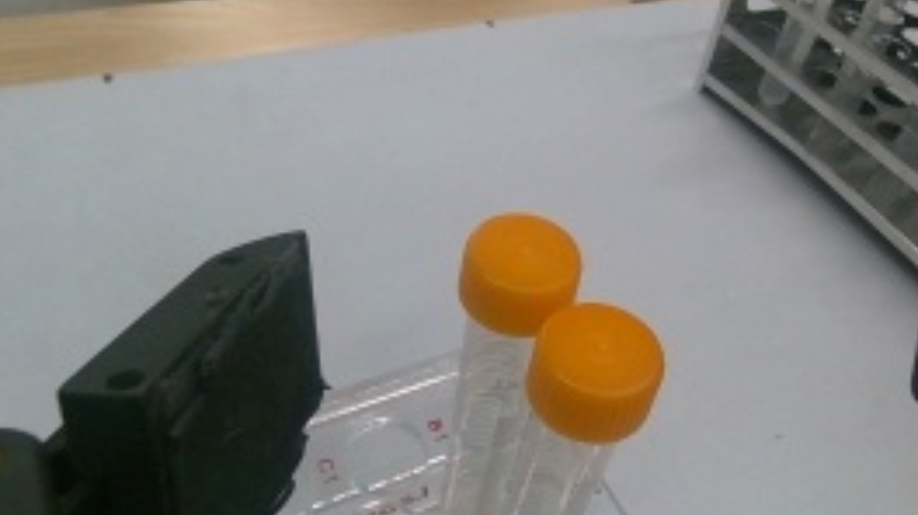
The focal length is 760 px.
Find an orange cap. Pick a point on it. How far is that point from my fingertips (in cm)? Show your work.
Where the fingertips would meet: at (607, 304), depth: about 11.2 cm
Orange cap: at (596, 349), depth: about 11.7 cm
Ahead = object depth - fingertip depth = 11.7 - 11.2 = 0.5 cm
Right of the fingertips: about -0.1 cm
Down from the fingertips: about 0.7 cm
Straight-line distance = sqrt(ahead^2 + right^2 + down^2) = sqrt(0.5^2 + (-0.1)^2 + 0.7^2) = 0.9 cm
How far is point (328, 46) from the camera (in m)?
0.390
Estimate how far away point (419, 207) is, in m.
0.315
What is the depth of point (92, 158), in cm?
30.5
